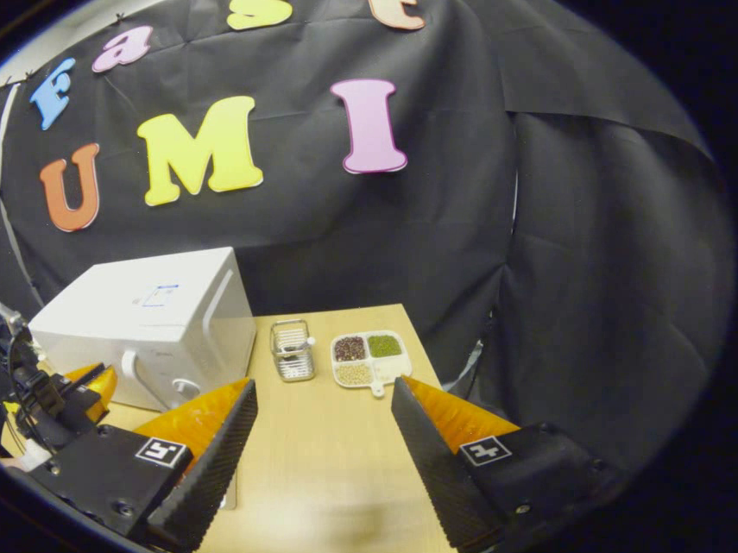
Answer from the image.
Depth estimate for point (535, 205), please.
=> Approximately 679 millimeters.
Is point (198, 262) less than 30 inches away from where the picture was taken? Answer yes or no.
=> Yes.
